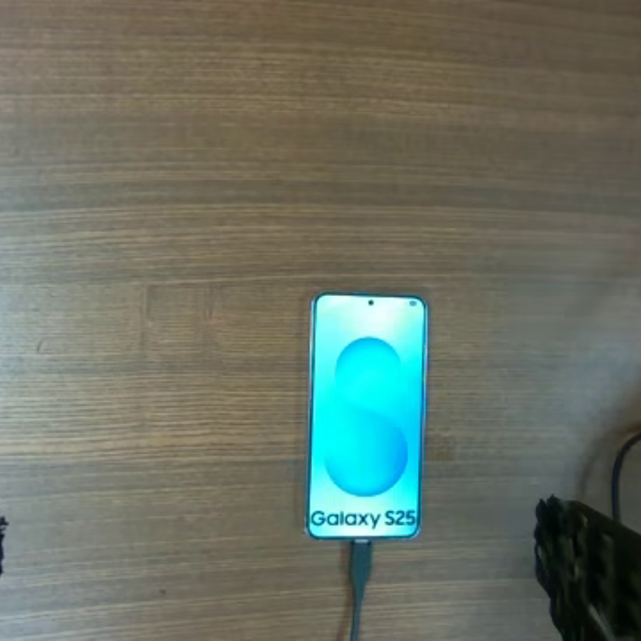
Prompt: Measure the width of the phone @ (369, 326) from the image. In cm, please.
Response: About 7.0 cm.

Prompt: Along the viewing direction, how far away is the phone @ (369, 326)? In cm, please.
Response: About 34.7 cm.

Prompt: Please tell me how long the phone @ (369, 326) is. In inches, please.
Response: About 5.8 in.

